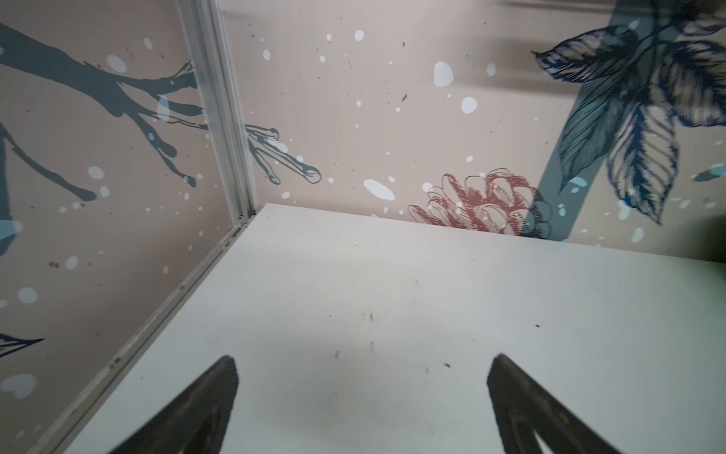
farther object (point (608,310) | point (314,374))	Point (608,310)
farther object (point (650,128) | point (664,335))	Point (650,128)
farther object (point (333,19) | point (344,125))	Point (344,125)
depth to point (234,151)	46cm
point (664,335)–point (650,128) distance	28cm
